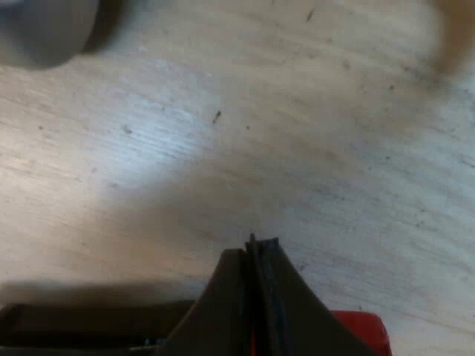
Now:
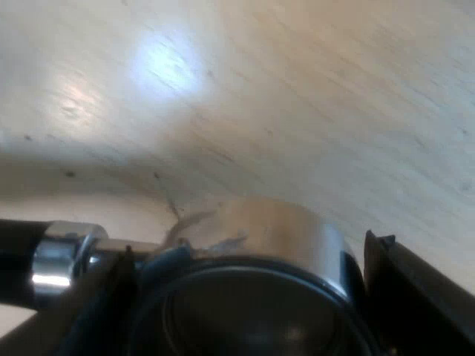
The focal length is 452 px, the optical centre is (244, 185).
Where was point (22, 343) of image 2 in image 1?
on the gripper
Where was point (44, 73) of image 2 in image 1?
out of view
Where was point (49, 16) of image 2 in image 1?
out of view
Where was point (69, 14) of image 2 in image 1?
out of view
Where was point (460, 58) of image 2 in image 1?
[206, 231]
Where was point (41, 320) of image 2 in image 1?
on the gripper
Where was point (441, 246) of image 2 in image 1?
out of view
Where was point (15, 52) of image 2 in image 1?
out of view
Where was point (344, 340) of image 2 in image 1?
out of view
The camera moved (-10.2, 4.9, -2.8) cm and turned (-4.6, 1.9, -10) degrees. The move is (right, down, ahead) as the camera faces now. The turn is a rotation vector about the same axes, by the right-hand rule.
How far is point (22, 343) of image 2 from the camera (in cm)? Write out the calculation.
Same point in image 1: it moves with the camera, so can't triangulate
Estimated depth ≈ 7.4 cm
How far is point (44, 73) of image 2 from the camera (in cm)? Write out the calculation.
Same point in image 1: out of view, so can't triangulate
Estimated depth ≈ 17.8 cm
